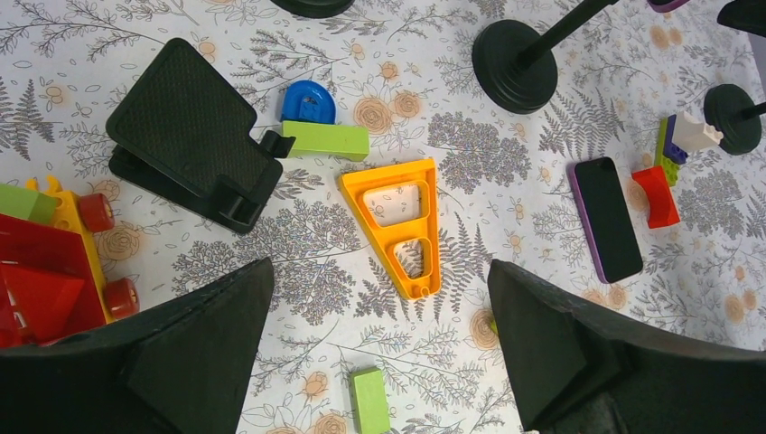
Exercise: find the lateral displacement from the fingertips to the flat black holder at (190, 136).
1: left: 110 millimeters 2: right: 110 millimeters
1
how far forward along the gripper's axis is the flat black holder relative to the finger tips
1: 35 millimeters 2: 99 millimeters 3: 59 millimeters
2
